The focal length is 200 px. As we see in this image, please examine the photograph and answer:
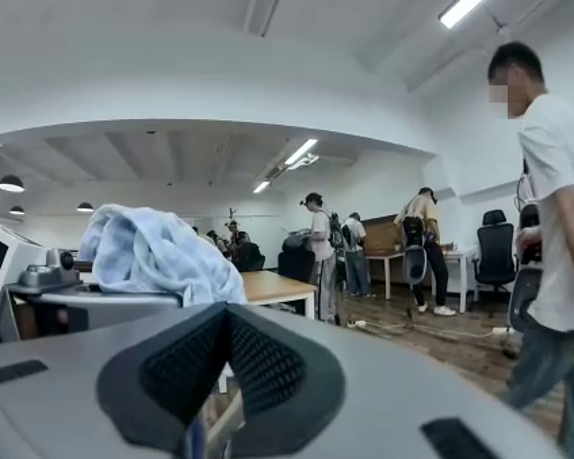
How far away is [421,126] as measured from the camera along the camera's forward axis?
100.08 inches

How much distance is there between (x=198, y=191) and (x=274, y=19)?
15.010ft

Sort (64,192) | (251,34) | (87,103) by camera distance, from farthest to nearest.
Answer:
(64,192), (251,34), (87,103)

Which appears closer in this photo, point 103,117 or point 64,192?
point 103,117

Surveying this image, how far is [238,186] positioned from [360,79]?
13.856 ft

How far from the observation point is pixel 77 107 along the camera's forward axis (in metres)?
0.867

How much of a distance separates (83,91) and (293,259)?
2.454 meters

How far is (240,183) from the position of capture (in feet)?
18.387

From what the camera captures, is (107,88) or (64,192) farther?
(64,192)

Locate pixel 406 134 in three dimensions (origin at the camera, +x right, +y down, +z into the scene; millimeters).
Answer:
(1548, -1125, 2338)

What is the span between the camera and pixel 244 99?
146.5 cm

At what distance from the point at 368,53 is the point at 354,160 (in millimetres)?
2268

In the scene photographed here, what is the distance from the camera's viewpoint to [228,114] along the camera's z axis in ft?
4.587

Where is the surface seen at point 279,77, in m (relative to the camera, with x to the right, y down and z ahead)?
(-0.008, -1.406, 1.629)

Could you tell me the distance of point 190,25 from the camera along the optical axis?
125.7cm

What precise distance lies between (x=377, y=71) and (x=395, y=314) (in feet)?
10.079

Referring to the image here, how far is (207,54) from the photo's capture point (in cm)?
134.4

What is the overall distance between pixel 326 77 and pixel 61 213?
700.9 centimetres

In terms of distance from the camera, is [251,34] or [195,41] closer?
[195,41]

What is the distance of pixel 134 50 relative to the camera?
105.1cm

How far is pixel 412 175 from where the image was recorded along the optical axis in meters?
3.148

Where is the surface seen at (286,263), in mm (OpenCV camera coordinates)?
(-3, 353, 2156)

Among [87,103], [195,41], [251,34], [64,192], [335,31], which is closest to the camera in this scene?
[87,103]
